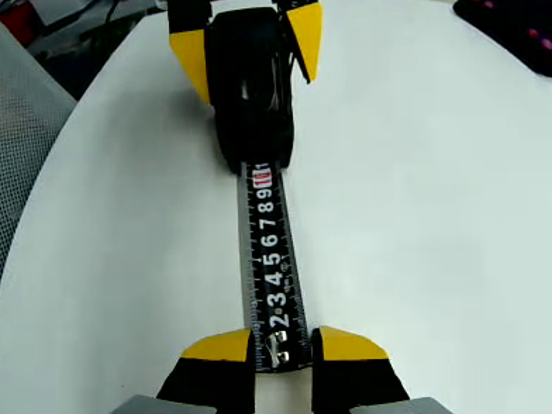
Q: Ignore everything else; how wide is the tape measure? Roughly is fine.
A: Roughly 1 in.
